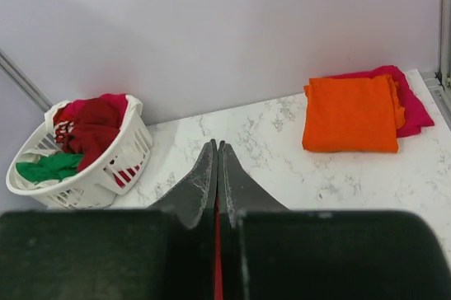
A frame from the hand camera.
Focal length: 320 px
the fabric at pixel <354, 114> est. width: 20.6 cm
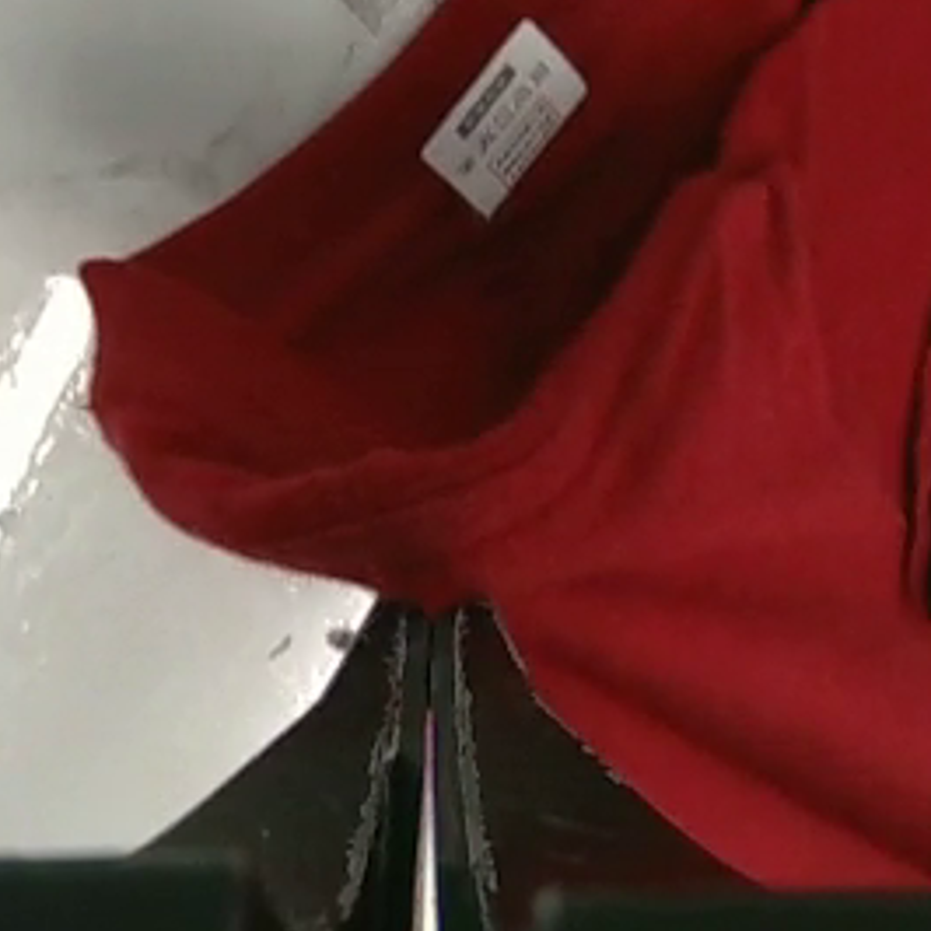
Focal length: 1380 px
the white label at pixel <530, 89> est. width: 1.5 cm
